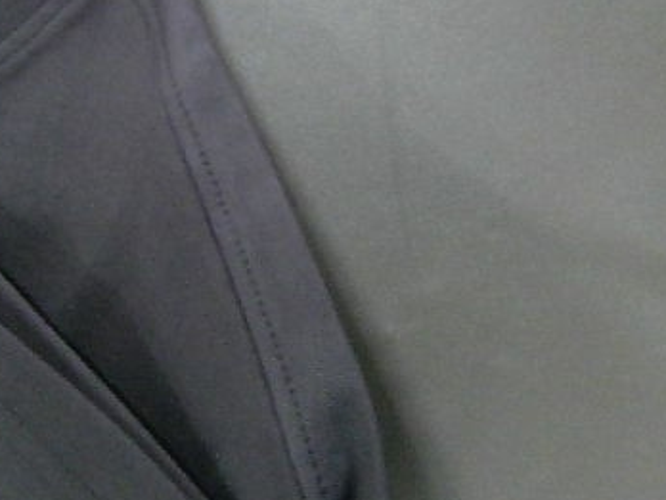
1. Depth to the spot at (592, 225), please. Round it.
Approx. 7 inches.
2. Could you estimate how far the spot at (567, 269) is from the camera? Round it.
Approx. 7 inches.
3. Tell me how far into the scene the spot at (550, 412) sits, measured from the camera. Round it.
Approx. 7 inches.
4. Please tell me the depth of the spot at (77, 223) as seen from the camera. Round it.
Approx. 8 inches.
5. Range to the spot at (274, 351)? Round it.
Approx. 7 inches.
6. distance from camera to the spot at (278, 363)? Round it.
Approx. 7 inches.
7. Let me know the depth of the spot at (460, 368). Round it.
Approx. 7 inches.
